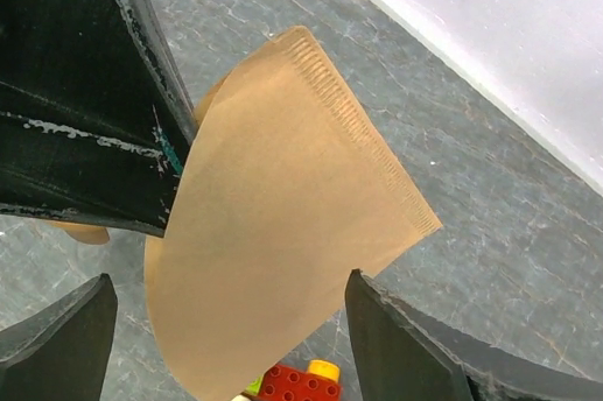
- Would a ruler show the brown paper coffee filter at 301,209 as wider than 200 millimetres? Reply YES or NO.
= NO.
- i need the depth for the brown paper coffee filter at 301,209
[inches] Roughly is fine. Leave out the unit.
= 6
